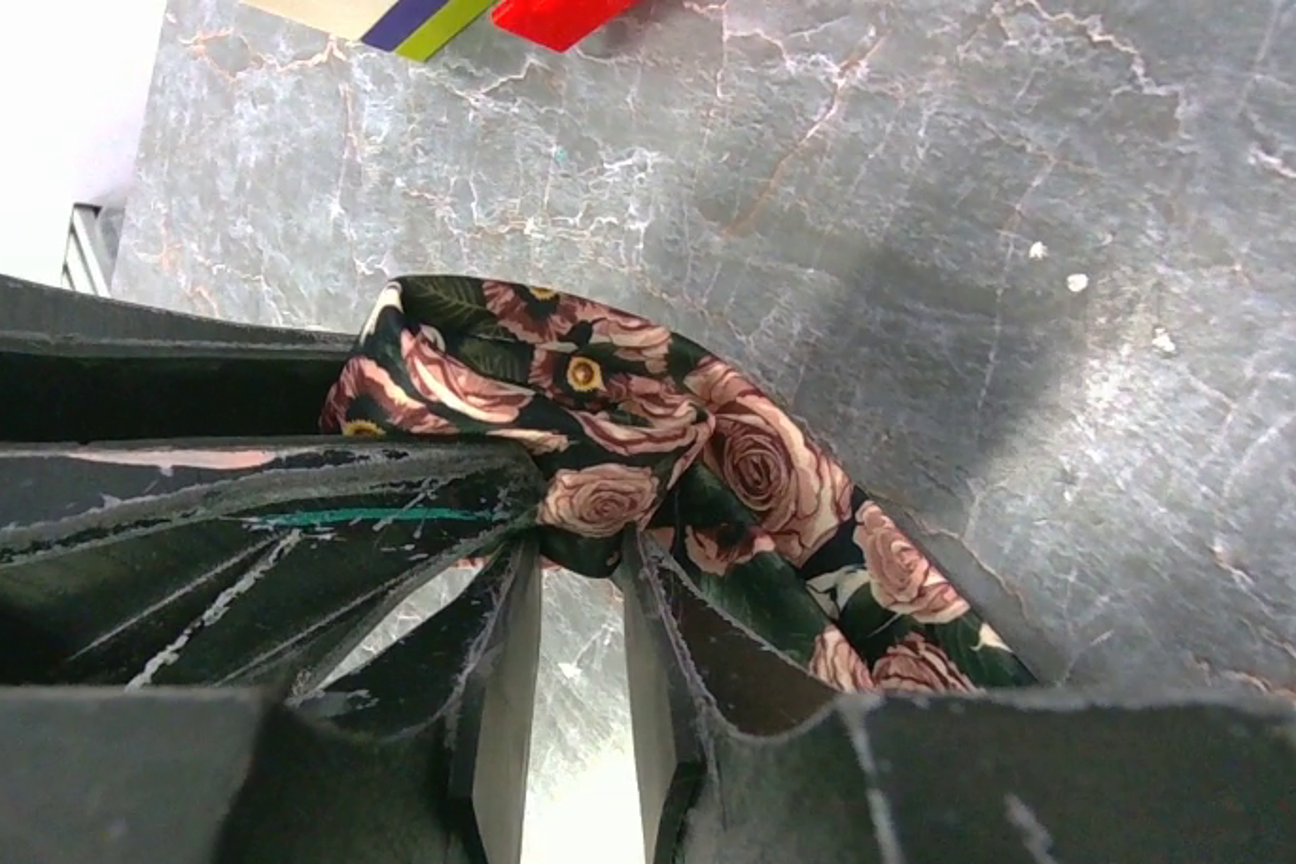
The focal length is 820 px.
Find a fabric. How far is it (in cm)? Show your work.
Pixel: (666, 449)
Edge pixels: (367, 324), (1003, 641)
Size in the image = √((1003 - 367)² + (641 - 324)²) = 711 px
Real size ≈ 10.4 cm
Depth = focal length × real size / size in the image = 820 × 10.4 / 711 = 12.0 cm
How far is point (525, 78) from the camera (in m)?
0.196
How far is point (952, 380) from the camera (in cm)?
12.7
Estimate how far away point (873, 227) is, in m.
0.135
